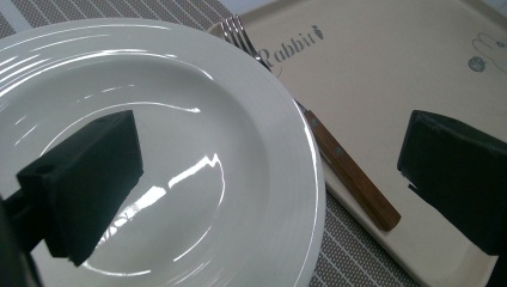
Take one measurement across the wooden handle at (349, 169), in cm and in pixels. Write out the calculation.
True size ≈ 1.4 cm
Edges: (340, 177), (355, 164)
Size in pixels = √((355 − 340)² + (177 − 164)²) = 20 px
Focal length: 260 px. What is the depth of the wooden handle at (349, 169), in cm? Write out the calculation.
Distance from the camera = focal length × true size / size in pixels = 260 × 1.4 / 20 = 18.2 cm
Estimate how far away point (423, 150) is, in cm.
7.5
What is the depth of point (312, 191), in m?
0.14
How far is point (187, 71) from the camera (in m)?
0.18
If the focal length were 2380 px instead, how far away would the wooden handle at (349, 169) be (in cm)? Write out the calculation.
Distance from the camera = focal length × true size / size in pixels = 2380 × 1.4 / 20 = 166.6 cm
